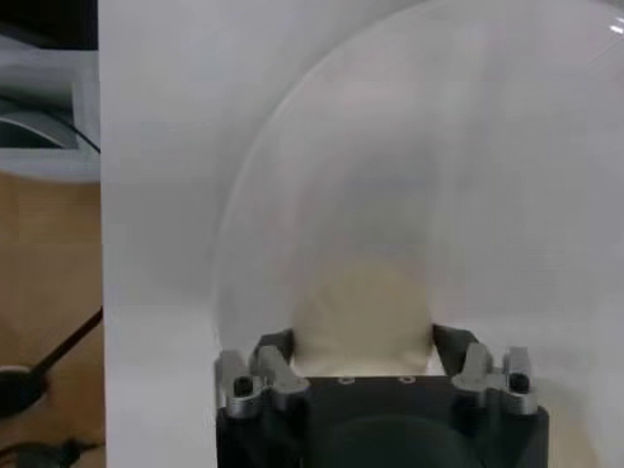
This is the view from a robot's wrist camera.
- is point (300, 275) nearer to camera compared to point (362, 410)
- No.
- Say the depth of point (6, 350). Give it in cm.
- 106.7 centimeters.
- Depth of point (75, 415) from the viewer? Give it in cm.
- 106.2 centimeters.
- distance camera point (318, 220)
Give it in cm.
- 23.1 centimeters.
